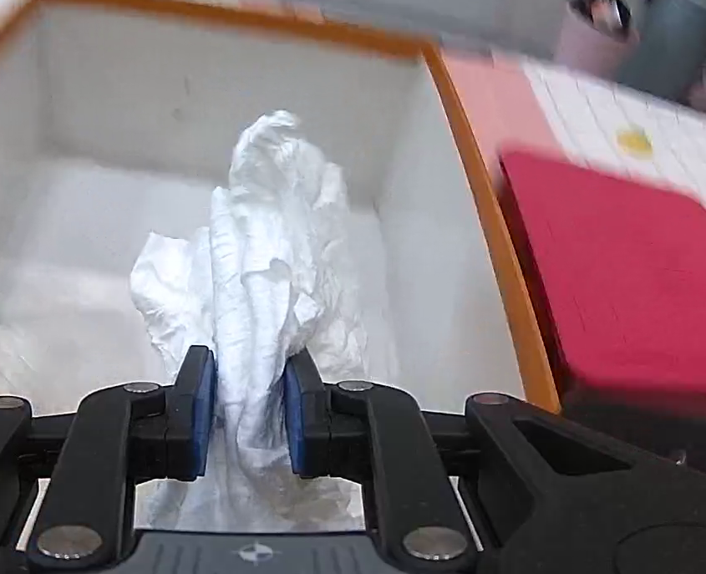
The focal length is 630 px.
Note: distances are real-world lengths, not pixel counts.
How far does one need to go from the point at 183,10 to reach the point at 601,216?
0.215 meters

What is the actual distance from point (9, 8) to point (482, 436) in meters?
0.264

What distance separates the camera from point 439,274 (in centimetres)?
25.7

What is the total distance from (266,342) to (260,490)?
0.031 m

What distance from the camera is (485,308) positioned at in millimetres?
208

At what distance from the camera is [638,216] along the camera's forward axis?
24.0 centimetres

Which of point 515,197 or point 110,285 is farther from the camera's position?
point 110,285

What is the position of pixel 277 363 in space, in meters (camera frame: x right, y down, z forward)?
(-0.015, 0.015, 0.124)

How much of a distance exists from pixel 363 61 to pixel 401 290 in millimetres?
116

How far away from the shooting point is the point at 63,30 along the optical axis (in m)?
0.276

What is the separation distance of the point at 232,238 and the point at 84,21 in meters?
0.207

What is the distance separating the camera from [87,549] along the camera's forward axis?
0.188ft

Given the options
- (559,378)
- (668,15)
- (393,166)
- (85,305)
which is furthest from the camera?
(668,15)

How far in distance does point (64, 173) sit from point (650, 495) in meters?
0.335

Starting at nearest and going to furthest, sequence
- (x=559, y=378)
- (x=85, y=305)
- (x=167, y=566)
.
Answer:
1. (x=167, y=566)
2. (x=559, y=378)
3. (x=85, y=305)

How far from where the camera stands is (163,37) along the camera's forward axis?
0.939 ft

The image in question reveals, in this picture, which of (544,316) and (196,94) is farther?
(196,94)

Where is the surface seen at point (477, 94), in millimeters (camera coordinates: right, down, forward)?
(112, -163, 521)

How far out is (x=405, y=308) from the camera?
293 mm

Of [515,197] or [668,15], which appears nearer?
[515,197]

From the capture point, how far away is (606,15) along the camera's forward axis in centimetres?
134.4

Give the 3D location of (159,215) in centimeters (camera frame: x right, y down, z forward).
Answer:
(-10.3, -3.8, 32.3)

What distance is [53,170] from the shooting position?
1.056 ft
